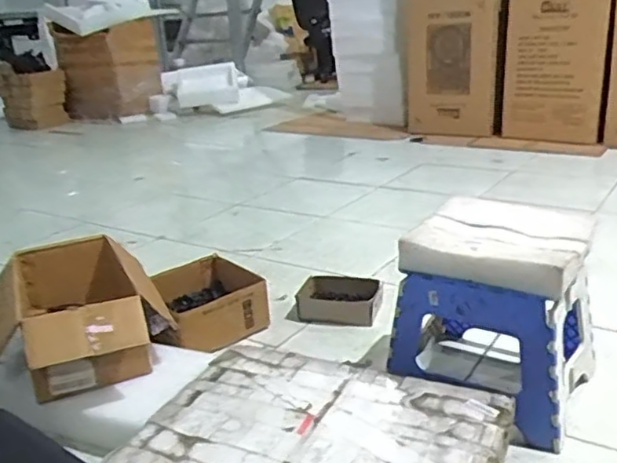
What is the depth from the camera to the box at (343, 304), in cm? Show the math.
Edge pixels: (294, 296), (381, 303)
True size across the line of sight ≈ 20.8 cm
Size in pixels = √((381 - 294)² + (303 - 296)²) = 87 px
Focal length ≈ 630 px
Distance from the camera = focal length · true size / size in pixels = 630 · 20.8 / 87 = 150.6 cm
